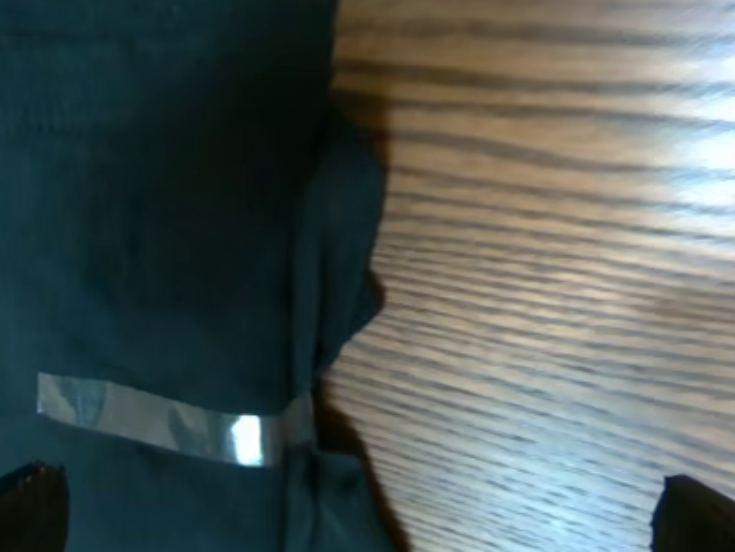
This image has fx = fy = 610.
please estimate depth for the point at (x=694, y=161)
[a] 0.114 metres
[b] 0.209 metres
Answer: [a] 0.114 metres
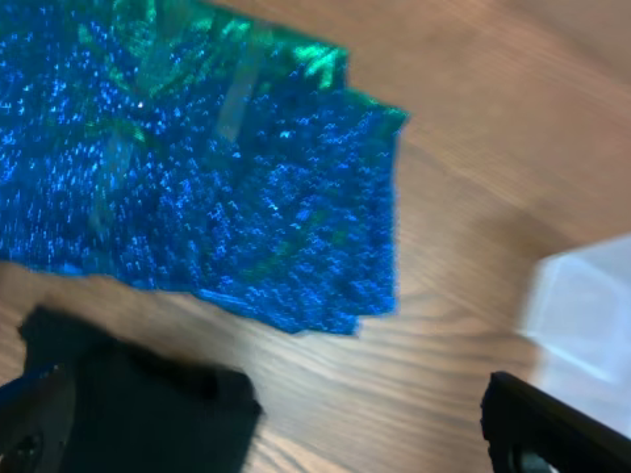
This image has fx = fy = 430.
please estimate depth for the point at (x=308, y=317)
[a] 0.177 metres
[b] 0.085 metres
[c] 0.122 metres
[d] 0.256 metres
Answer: [d] 0.256 metres
